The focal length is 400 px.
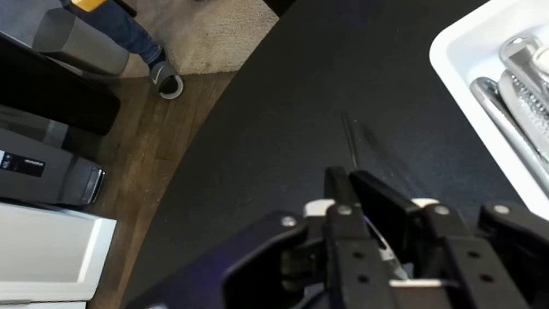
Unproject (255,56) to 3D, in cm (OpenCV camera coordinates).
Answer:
(-1.9, -9.4, 38.7)

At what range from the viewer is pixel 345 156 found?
1.001 ft

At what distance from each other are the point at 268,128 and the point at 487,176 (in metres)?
0.18

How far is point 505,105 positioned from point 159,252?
12.11 inches

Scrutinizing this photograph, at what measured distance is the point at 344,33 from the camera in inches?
13.34

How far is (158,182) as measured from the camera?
1536 mm

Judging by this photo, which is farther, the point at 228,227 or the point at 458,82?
the point at 228,227

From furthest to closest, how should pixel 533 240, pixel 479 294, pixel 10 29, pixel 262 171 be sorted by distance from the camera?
pixel 10 29
pixel 262 171
pixel 533 240
pixel 479 294

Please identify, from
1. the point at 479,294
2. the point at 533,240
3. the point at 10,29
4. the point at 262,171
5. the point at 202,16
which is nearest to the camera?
the point at 479,294

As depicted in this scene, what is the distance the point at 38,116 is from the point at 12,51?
0.43 metres

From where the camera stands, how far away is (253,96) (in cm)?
37.2

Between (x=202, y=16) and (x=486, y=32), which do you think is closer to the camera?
(x=486, y=32)

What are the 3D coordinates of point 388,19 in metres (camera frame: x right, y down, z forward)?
(0.091, -0.107, 0.320)

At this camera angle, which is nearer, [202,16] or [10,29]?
[202,16]

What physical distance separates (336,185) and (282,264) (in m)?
0.04

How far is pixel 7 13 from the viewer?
1.91 meters

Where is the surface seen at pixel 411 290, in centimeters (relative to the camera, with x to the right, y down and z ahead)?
(3.2, 3.2, 9.4)

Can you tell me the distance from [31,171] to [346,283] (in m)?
1.63

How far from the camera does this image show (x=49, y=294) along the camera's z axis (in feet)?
4.51

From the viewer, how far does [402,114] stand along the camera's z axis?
290 mm

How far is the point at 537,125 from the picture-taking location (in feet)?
0.76

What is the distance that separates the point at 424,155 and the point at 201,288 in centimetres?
21.9

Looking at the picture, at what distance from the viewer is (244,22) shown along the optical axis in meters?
1.53
